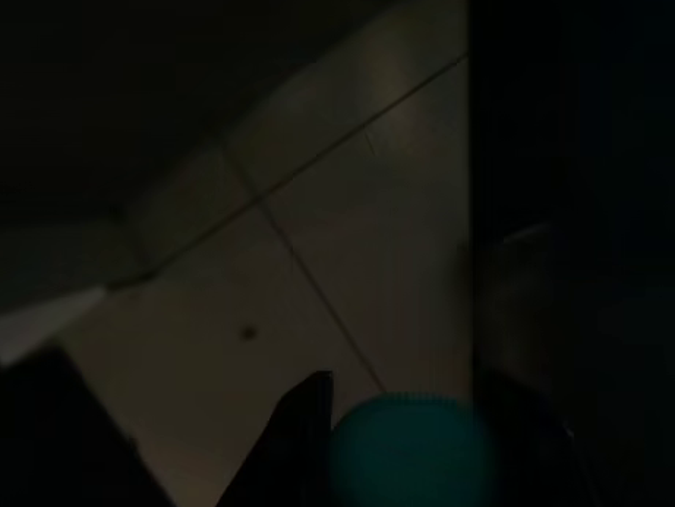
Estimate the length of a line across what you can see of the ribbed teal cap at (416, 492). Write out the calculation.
Actual size ≈ 2.4 cm
Opposite edges: (330, 492), (495, 492)
Apparent size = 495 - 330 = 165 px
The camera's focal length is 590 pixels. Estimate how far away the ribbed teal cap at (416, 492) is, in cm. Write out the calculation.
Distance from the camera = focal length · actual size / apparent size = 590 · 2.4 / 165 = 8.6 cm
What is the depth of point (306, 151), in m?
0.59
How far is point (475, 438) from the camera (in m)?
0.09
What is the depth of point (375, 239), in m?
0.60
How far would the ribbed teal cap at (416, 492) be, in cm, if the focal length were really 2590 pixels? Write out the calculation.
Distance from the camera = focal length · actual size / apparent size = 2590 · 2.4 / 165 = 37.7 cm
